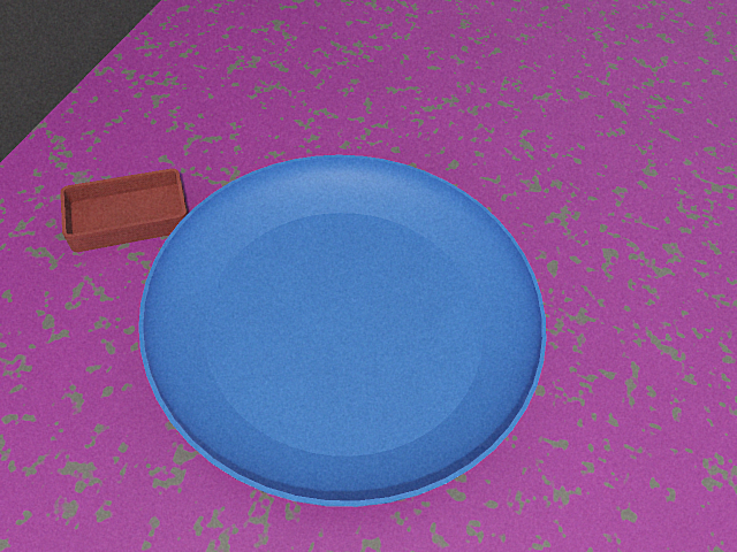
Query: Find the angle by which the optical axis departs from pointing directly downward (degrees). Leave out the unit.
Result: 34
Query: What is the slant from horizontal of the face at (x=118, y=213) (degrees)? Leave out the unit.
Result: 0
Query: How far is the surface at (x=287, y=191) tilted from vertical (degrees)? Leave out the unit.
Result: 58
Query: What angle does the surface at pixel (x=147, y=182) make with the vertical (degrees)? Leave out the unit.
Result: 1
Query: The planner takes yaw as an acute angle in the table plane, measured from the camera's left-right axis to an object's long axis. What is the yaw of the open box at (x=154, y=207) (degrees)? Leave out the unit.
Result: 17
